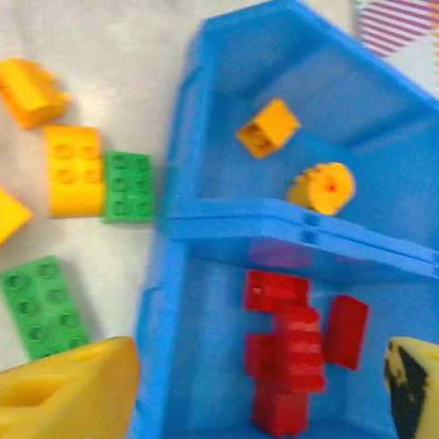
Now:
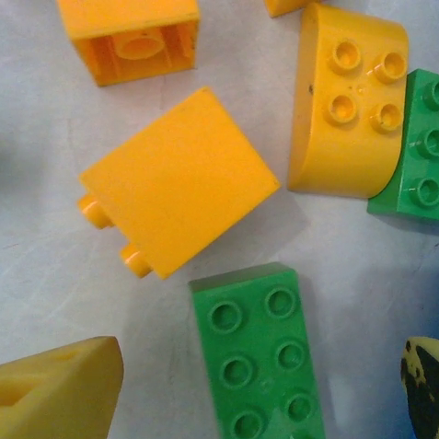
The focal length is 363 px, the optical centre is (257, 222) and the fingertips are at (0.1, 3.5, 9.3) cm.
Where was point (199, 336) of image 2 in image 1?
[1, 292]
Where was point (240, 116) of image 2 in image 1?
[12, 183]
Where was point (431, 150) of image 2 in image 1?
[117, 187]
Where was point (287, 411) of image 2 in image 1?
[59, 322]
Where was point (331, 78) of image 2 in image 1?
[56, 161]
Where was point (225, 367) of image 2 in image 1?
[19, 306]
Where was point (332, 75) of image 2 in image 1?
[56, 160]
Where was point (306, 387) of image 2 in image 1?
[69, 310]
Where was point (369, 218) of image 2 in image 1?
[103, 225]
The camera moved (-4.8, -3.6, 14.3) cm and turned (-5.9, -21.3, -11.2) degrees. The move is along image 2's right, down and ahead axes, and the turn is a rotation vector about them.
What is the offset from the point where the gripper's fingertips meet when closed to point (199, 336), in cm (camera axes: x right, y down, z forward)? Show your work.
Same point in image 1: (1, 292)
Lens distortion: small
With the camera's turn undone = (1, 292) rotated by (5.9, 21.3, 11.2) degrees = (164, 215)
Parallax in y = 215 - 336 = -121 px
Pixels from centre = 215 - 222 = -7 px
Depth = (focal length * move down - pixels from centre * move ahead) / parallax = (363 * (-3.6) - (-7) * 14.3) / (-121) = (-1306.8 - (-100.1)) / (-121) = -1206.7 / (-121) = 10.0 cm
Right of the camera = (x - centre x) * depth / focal length = (199 - 257) * 10.0 / 363 = -1.6 cm
Down from the camera = (y - centre y) * depth / focal length = (336 - 222) * 10.0 / 363 = 3.1 cm
Offset = (right, down, depth) - fingertips = (-1.6, 3.1, 10.0) - (0.1, 3.5, 9.3) = (-1.7, -0.4, 0.7) cm
Is that point where the fingertips would close? maybe
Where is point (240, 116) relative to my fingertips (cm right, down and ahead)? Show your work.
Same point in image 1: (12, 183)
Lens distortion: too large to triangulate
Depth by eye ≈ 12.3 cm
Right of the camera = (x - centre x) * depth / focal length = (240 - 257) * 12.3 / 363 = -0.6 cm
Down from the camera = (y - centre y) * depth / focal length = (116 - 222) * 12.3 / 363 = -3.6 cm
Offset = (right, down, depth) - fingertips = (-0.6, -3.6, 12.3) - (0.1, 3.5, 9.3) = (-0.7, -7.1, 3.0) cm
Is that point where the fingertips would close? no
